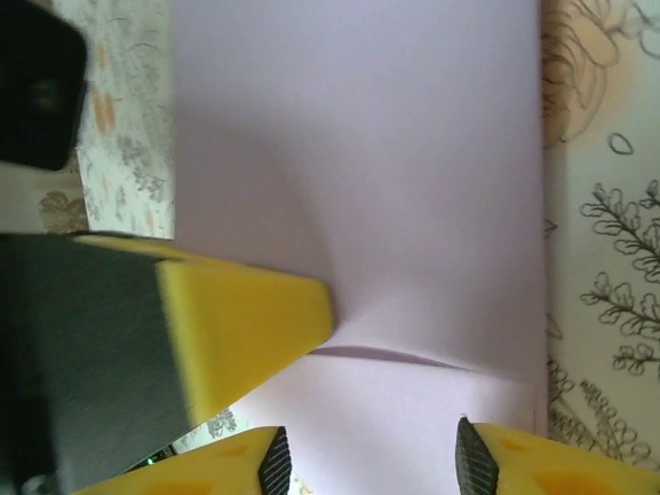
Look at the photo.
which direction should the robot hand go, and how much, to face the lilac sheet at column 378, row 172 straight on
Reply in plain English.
0.1cm right and 4.7cm up to line up with the lilac sheet at column 378, row 172.
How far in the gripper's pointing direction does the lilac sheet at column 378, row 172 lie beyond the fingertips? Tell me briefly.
Looks like 4.7cm.
